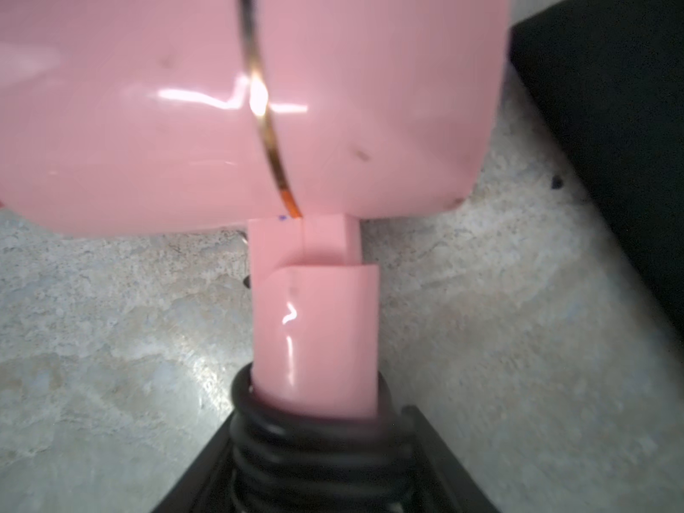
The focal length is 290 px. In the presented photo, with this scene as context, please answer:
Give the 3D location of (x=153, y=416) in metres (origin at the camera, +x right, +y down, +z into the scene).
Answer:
(-0.060, 0.047, 0.088)

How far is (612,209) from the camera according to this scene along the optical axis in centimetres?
8.4

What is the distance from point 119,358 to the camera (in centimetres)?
9.2

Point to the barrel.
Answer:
[203, 112]

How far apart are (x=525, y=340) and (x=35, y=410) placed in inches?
6.28

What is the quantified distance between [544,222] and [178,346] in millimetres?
117

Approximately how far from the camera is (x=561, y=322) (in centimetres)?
8.4

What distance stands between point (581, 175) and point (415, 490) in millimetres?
91

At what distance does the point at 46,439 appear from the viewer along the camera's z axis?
3.64 inches

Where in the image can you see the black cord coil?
(314, 434)

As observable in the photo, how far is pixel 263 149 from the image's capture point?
56 millimetres

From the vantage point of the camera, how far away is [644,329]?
0.082m

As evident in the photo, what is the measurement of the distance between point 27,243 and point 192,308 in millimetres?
66

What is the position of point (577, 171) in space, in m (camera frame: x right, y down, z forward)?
(0.066, -0.022, 0.084)

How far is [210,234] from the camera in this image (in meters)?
0.093

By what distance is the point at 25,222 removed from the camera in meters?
0.097
